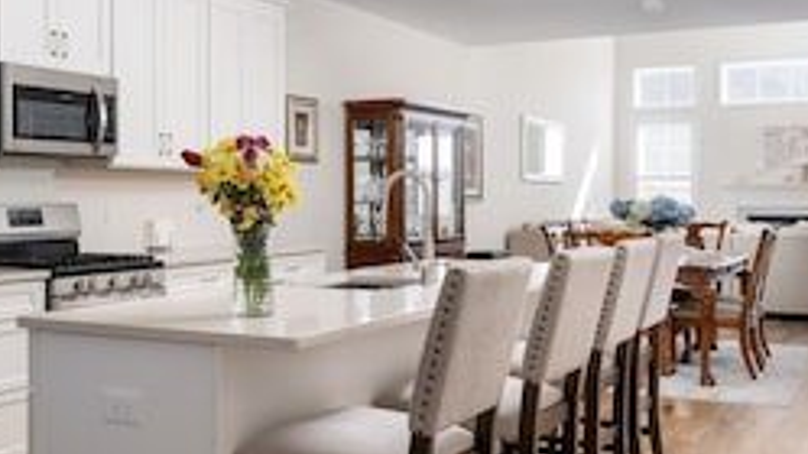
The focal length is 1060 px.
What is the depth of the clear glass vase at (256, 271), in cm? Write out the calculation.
Edges: (255, 226), (255, 318)
Actual span ≈ 23.5 cm
Span in pixels = 318 - 226 = 92 px
Depth = focal length × actual span / span in pixels = 1060 × 23.5 / 92 = 270.8 cm
